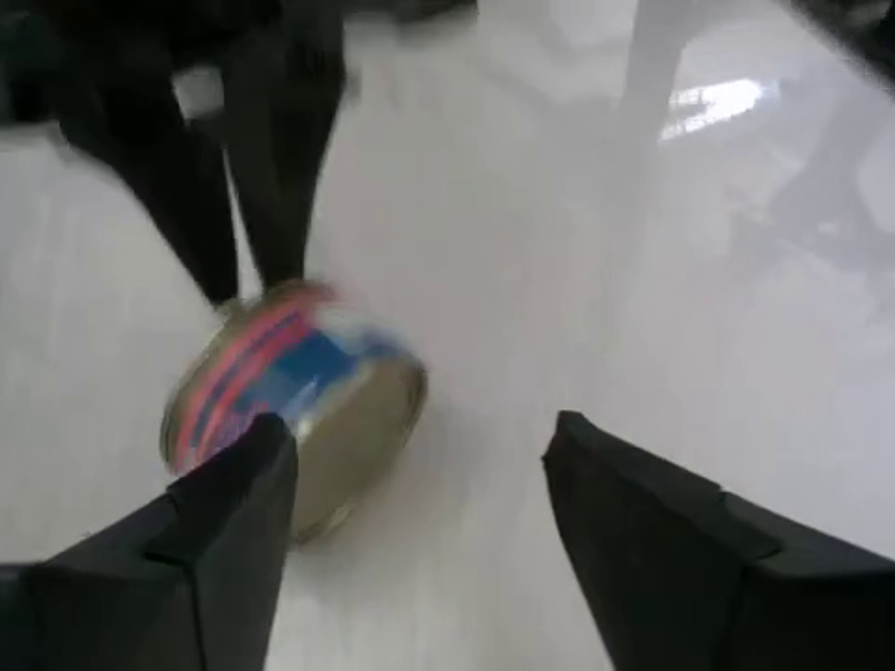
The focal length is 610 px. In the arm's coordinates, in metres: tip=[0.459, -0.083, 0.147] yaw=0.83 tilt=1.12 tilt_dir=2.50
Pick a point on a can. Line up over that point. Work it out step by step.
Can: pixel (297, 403)
Going straight down, the gripper lands at: (466, 652)
Offset right in the image ~ -0.036 m
Offset up in the image ~ 0.043 m
Image right, in the arm's axes = (cos(yaw), sin(yaw)) = (cos(0.83), sin(0.83)) = (0.675, 0.738)
Image up, in the arm's axes = (-sin(yaw), cos(yaw)) = (-0.738, 0.675)
Move = offset right * image right + offset up * image up = -0.036 * (0.675, 0.738) + 0.043 * (-0.738, 0.675) = (-0.056, 0.002) m
New position = tip + move = (0.459, -0.083) + (-0.056, 0.002) = (0.403, -0.081) m
Distance to move = sqrt((-0.056)**2 + 0.002**2) = 0.056 m
Lined up already (within 0.02 m)? 0.056 >= 0.02, so no
